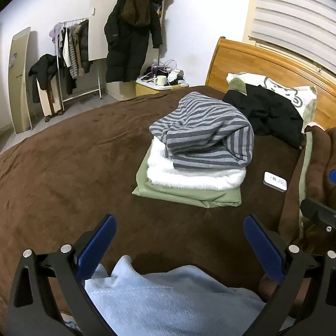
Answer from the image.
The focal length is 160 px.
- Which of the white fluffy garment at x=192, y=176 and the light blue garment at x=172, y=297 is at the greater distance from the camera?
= white fluffy garment
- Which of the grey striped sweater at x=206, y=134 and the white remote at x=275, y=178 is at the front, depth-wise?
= grey striped sweater
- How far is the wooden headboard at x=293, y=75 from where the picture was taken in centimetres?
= 61.5
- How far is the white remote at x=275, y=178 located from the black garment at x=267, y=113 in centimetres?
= 33.7
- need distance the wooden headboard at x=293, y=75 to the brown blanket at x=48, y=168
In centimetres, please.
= 132.5
